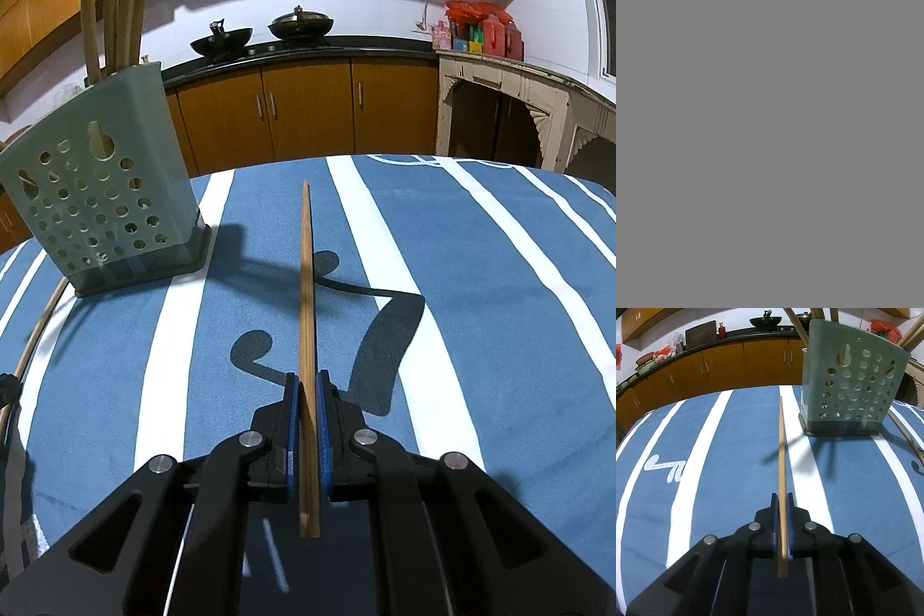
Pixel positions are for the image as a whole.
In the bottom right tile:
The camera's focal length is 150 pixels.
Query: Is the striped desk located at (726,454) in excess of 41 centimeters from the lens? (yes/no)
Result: no
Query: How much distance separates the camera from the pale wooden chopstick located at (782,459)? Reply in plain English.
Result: About 15.7 centimeters from the camera.
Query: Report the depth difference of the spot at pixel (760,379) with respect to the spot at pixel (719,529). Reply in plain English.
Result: It's 107.1 centimeters farther away.
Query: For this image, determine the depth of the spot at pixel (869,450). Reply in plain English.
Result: It's roughly 16.1 centimeters from the lens.
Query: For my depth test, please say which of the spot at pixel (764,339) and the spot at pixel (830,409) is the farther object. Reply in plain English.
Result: The spot at pixel (764,339), it's more distant.
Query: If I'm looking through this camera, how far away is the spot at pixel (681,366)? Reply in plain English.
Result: I'd say 97.1 centimeters.
